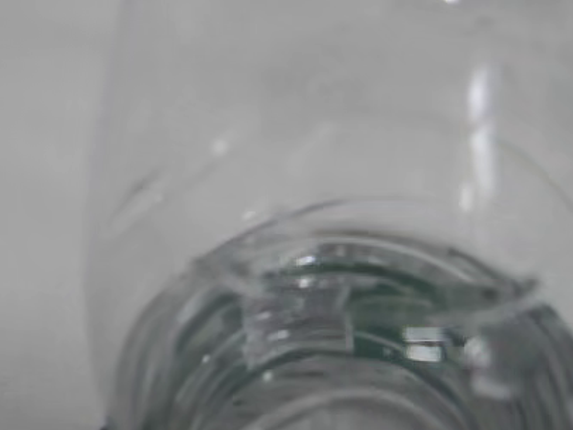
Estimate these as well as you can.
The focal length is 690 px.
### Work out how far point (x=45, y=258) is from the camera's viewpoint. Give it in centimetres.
22.0 centimetres or so.

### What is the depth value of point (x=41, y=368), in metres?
Close to 0.182 metres.

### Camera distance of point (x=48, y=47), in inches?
Its depth is about 14.1 inches.

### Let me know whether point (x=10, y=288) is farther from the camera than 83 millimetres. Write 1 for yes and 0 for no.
1

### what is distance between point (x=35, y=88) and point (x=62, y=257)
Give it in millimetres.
Approximately 127 millimetres.

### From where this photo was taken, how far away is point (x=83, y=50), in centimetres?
It's roughly 35.8 centimetres from the lens.

